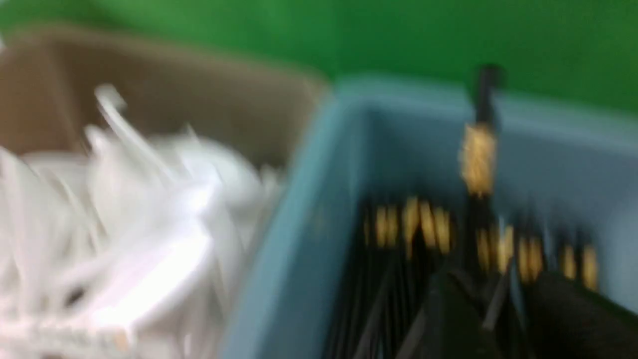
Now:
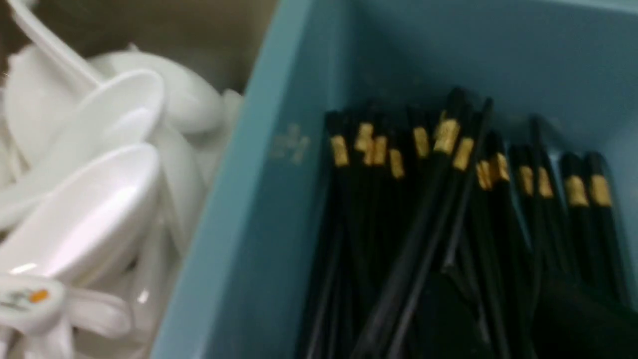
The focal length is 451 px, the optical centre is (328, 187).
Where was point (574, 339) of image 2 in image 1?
on the gripper
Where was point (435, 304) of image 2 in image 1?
on the gripper
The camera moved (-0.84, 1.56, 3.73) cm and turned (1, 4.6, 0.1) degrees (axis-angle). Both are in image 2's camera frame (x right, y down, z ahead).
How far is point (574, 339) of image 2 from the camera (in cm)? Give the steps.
Same point in image 1: it moves with the camera, so can't triangulate
Estimated depth: about 9.3 cm
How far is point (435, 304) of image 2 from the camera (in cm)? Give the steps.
Same point in image 1: it moves with the camera, so can't triangulate
Estimated depth: about 9.3 cm
